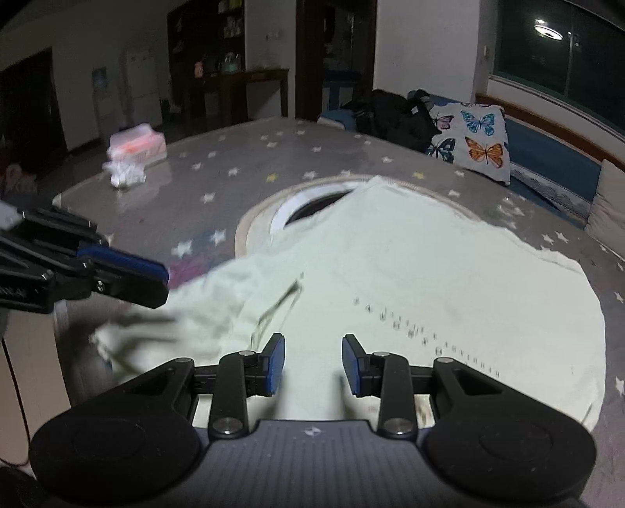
- depth reading for point (342, 316): 22.7 centimetres
- estimated 3D distance, the round inset at (274, 211) to point (469, 348): 27.2 centimetres
- which farther the pale green garment at (410, 274) vs the round inset at (274, 211): the round inset
